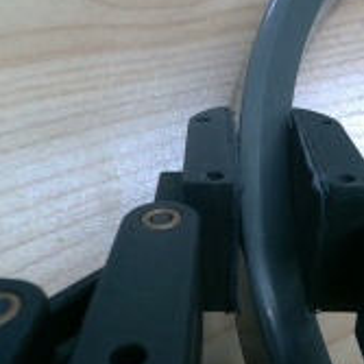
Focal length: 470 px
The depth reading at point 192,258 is 6.8 centimeters.
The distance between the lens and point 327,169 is 8.2 centimeters.
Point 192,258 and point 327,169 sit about 3.1 centimeters from each other.
